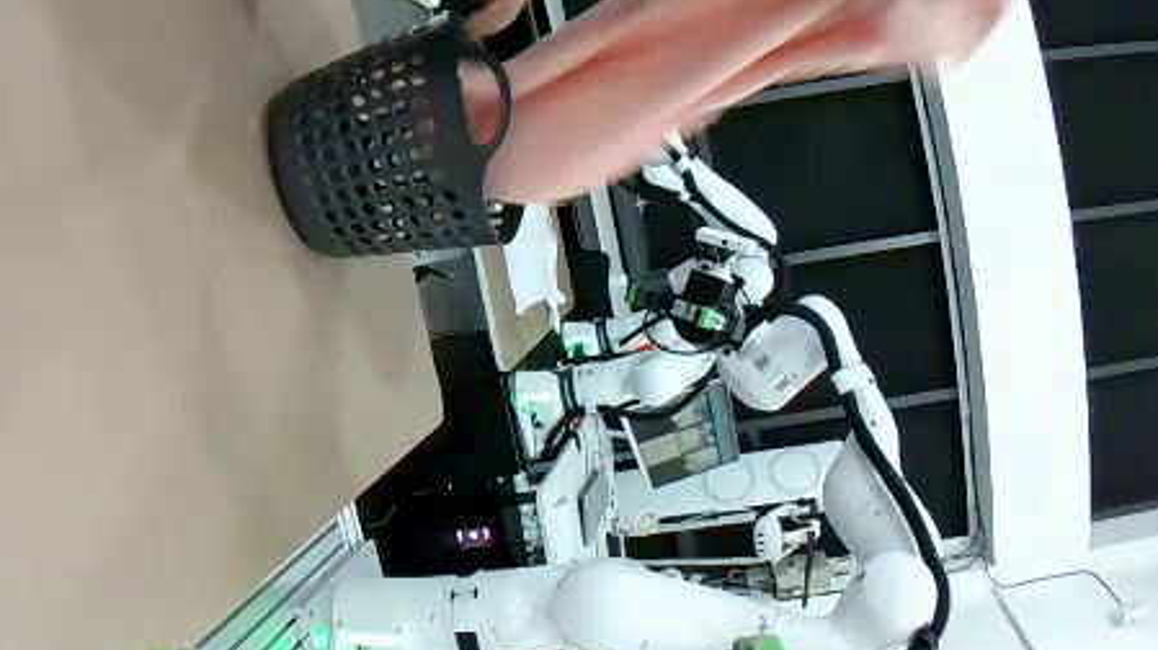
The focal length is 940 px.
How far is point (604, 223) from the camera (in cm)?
403.7
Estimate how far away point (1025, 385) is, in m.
4.01
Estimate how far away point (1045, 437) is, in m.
4.05
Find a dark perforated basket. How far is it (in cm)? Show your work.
Position in the image: (380, 166)
Edges: (382, 42), (399, 250)
Apparent size = √((399 - 382)² + (250 - 42)²) = 209 px
True size ≈ 20.2 cm
Distance from the camera = focal length · true size / apparent size = 940 · 20.2 / 209 = 90.9 cm
